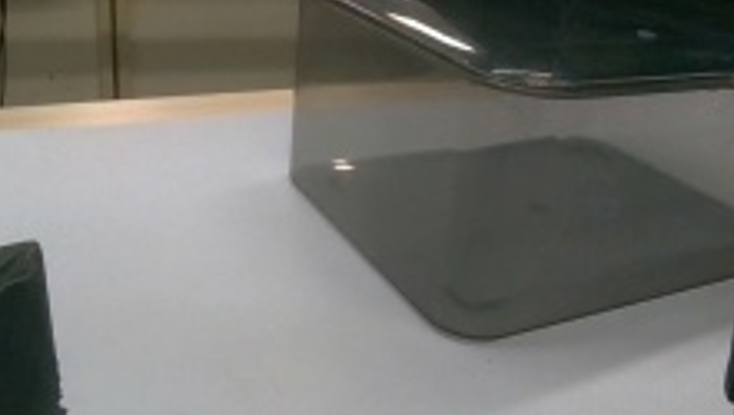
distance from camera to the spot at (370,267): 30.7 cm.
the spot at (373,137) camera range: 29.2 cm.
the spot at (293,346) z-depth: 25.4 cm.
